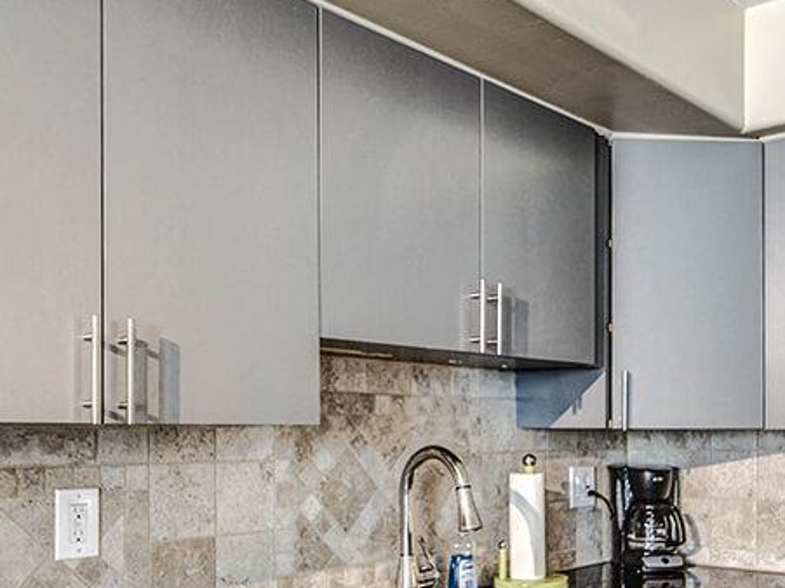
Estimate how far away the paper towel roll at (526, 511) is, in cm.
256.8
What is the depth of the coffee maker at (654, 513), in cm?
293.6
